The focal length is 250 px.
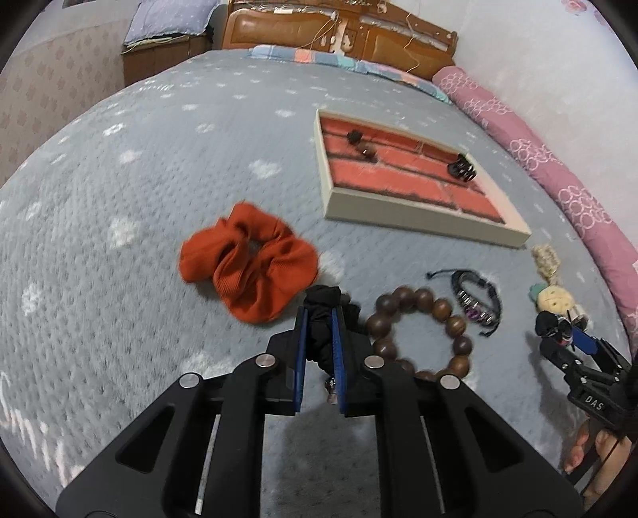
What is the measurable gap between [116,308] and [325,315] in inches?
6.04

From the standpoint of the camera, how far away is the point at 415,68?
1.347m

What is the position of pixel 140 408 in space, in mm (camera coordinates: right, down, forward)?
(-108, 94, 97)

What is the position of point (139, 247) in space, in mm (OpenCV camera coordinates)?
(-153, -6, 170)

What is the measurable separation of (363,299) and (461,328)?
0.289 feet

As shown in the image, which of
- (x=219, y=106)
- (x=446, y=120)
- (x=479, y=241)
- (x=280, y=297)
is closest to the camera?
(x=280, y=297)

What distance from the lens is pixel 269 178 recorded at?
0.266 metres

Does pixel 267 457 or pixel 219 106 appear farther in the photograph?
pixel 219 106

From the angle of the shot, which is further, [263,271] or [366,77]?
[366,77]

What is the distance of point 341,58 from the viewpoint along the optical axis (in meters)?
1.110

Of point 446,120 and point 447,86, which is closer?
point 446,120

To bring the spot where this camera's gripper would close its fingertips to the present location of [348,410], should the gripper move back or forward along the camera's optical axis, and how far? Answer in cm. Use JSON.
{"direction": "back", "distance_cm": 6.9}

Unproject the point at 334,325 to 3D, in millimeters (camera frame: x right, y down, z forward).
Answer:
(6, 30, 99)

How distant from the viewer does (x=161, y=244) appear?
0.585 ft

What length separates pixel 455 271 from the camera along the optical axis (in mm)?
222

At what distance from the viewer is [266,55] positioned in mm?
1011

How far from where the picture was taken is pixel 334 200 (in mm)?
222

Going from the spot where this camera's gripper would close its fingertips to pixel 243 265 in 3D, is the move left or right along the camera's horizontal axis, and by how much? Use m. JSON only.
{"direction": "left", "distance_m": 0.046}

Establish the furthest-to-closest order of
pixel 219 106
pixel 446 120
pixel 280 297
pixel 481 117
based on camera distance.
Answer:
pixel 481 117 → pixel 446 120 → pixel 219 106 → pixel 280 297

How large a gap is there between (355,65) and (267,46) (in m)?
0.526

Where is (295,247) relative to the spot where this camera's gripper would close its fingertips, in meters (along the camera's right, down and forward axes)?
(-0.016, -0.039, 0.036)

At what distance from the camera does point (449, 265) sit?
23.8 centimetres

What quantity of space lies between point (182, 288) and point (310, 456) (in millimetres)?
143

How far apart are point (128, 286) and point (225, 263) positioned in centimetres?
9.5

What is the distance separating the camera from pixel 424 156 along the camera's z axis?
413mm

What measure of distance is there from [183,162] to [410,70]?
186.3 centimetres

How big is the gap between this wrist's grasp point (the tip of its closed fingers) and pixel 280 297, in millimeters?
34
